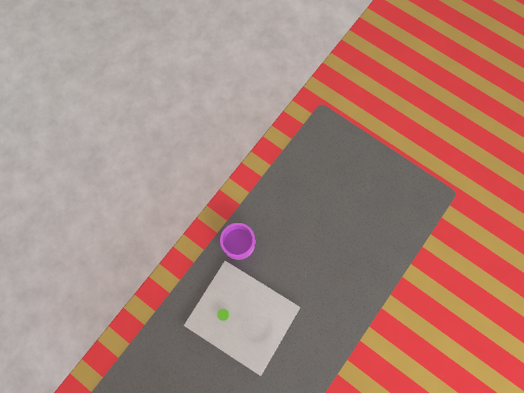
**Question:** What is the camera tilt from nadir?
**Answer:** 16 deg

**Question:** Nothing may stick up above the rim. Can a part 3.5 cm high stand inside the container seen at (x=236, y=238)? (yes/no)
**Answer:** no

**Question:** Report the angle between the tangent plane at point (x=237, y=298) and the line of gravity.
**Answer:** 90 deg

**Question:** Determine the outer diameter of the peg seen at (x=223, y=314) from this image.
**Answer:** 1.8 cm

